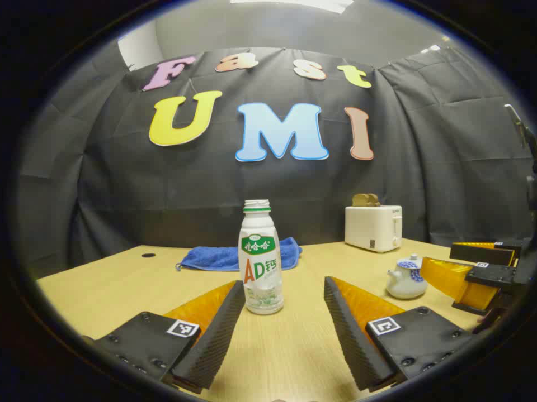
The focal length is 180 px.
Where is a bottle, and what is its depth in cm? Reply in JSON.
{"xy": [258, 243], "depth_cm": 22.8}
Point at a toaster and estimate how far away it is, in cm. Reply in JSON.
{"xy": [372, 222], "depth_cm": 51.7}
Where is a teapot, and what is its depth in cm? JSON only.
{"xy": [407, 285], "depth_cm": 20.4}
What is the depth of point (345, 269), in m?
0.405
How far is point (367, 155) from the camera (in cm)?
71.3
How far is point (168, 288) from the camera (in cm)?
29.2
